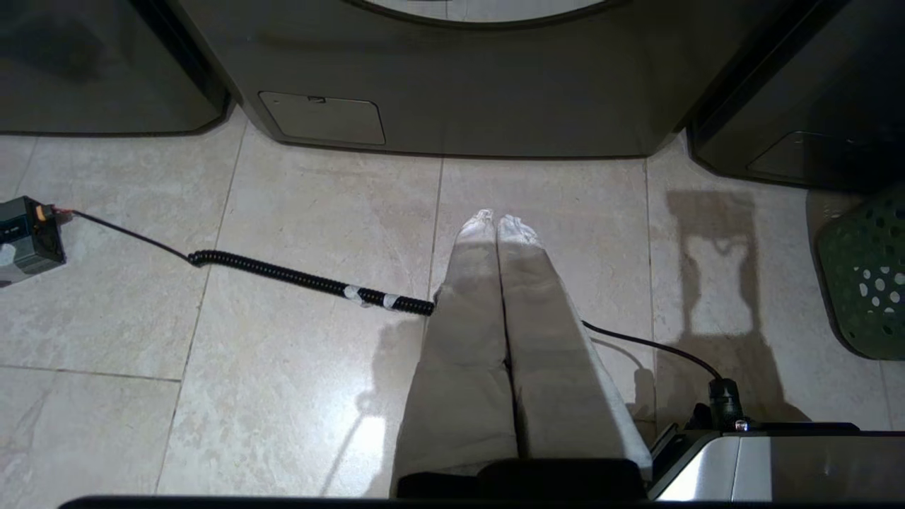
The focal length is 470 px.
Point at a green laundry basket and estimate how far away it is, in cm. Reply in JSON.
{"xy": [862, 239], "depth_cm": 62.3}
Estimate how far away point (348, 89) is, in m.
0.60
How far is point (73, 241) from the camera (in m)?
0.72
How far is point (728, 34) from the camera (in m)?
0.50
